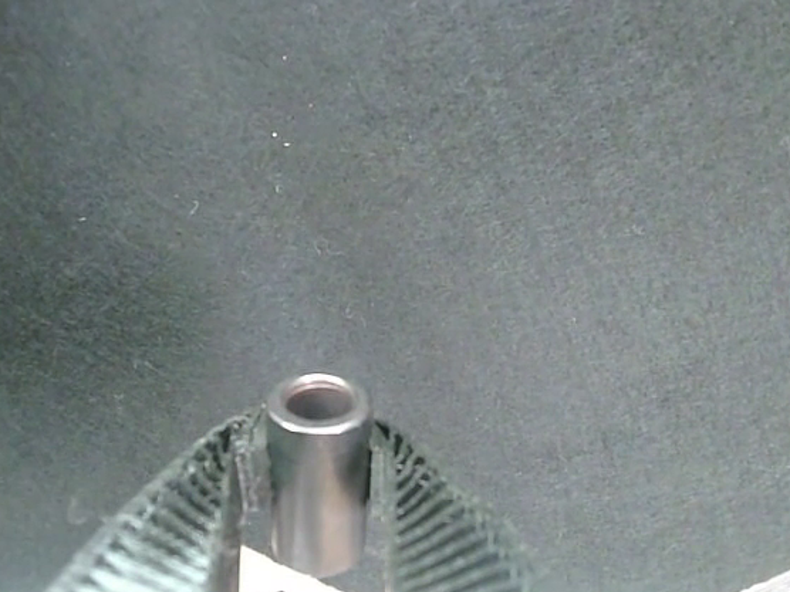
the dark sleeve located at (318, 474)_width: 1.8 cm.
